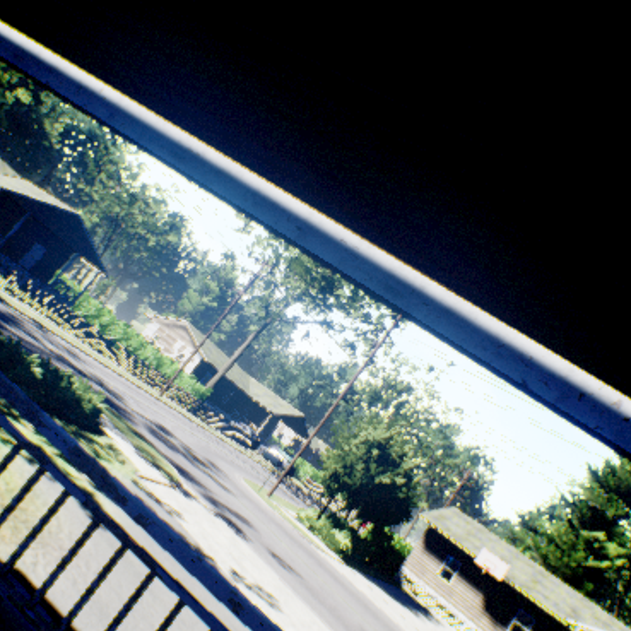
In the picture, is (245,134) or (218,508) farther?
(218,508)

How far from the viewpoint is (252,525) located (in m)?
18.1

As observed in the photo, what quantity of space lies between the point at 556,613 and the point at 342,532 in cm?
1506

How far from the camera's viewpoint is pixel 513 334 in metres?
3.75

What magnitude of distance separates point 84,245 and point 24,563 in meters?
39.3

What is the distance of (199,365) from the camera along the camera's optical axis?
58.9 metres

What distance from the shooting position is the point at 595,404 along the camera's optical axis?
140 inches

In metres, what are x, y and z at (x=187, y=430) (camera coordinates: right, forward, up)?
(-7.25, 30.10, -6.41)

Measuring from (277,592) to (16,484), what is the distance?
7.03 meters

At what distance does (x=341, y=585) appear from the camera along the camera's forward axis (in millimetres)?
19787

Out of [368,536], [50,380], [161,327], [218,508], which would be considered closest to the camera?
[50,380]

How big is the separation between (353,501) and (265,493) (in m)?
4.58

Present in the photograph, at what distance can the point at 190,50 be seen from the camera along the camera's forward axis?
333 cm

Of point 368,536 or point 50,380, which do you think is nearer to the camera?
point 50,380

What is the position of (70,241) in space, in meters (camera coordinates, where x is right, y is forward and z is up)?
(-18.69, 40.63, 5.57)

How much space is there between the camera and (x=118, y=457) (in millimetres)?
13570

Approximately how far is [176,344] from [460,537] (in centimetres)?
3709

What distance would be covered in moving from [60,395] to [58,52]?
10.2 metres

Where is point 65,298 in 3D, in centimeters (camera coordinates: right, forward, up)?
(-1984, 4216, 134)

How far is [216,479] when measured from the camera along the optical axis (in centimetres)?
2155

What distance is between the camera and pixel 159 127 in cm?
462

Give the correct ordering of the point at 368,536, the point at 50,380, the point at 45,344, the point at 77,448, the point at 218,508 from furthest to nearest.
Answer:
the point at 368,536 > the point at 45,344 > the point at 218,508 > the point at 50,380 > the point at 77,448

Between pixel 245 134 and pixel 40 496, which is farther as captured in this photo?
pixel 40 496
